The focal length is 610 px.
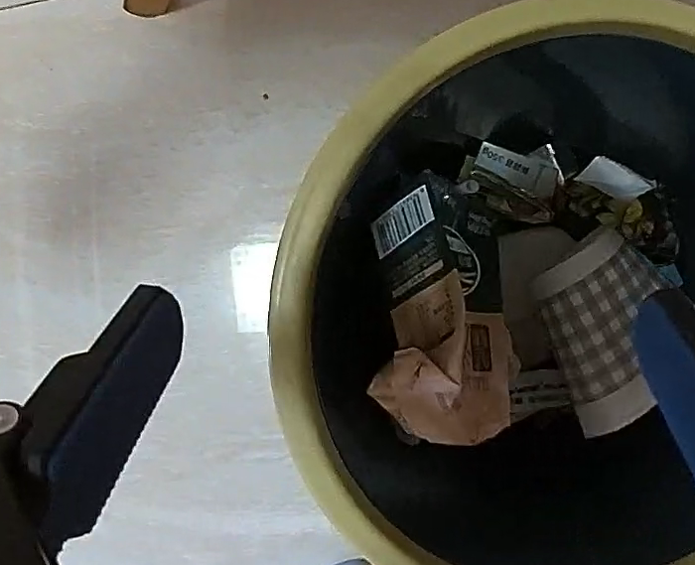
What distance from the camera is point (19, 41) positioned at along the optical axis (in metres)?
0.49

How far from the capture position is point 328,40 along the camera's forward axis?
1.529 ft

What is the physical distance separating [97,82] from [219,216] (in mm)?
163

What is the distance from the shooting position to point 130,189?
1.619 feet

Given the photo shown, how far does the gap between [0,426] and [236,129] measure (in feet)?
1.40

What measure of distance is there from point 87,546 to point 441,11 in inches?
23.83

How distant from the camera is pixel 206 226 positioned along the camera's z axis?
49.2cm

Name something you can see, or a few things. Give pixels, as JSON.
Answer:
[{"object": "carton", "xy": [424, 258]}, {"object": "bin", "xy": [320, 209]}]

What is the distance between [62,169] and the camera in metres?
0.50

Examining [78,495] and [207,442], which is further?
[207,442]

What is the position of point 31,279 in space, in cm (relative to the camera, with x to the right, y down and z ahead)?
(-28.7, 1.4, 50.9)

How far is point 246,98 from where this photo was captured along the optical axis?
1.568 ft

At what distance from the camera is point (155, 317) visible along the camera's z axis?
0.378ft

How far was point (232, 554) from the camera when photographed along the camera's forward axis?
52.2cm

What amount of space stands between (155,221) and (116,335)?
0.41m

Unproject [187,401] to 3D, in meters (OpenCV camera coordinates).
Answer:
(-0.137, 0.107, 0.511)
